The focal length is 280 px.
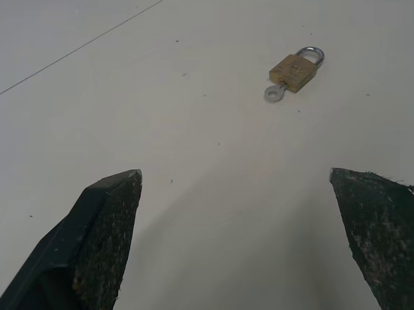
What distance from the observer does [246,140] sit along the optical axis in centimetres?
17.7

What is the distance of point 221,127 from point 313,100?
0.211 ft

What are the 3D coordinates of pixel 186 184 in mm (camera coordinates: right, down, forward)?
(-12, 17, 166)

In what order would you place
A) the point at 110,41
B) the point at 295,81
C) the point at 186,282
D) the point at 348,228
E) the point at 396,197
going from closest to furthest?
1. the point at 396,197
2. the point at 348,228
3. the point at 186,282
4. the point at 295,81
5. the point at 110,41

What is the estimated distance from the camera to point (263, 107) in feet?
0.628

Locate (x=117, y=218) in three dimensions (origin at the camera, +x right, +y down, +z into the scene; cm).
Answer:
(-2.5, 1.8, 7.9)

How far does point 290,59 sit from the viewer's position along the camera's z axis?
0.198m

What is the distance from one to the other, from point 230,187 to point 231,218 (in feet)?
0.062

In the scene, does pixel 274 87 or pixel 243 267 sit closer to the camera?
pixel 243 267

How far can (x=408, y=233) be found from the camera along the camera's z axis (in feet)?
0.205

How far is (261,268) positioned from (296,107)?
10.8 centimetres

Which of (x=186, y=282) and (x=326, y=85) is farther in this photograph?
(x=326, y=85)

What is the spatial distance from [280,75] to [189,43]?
100 mm

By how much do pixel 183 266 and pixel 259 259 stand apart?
0.116 ft

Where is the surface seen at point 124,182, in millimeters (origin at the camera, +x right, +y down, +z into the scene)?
(-25, 8, 87)

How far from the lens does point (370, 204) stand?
7.6 centimetres

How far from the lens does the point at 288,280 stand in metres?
0.117

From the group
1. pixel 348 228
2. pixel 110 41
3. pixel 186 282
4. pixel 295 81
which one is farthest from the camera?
pixel 110 41

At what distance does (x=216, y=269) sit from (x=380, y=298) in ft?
0.239

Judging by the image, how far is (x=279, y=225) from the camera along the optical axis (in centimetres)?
13.6

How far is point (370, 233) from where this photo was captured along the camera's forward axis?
0.249ft

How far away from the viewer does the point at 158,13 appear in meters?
0.295

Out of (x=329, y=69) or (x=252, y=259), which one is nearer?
(x=252, y=259)
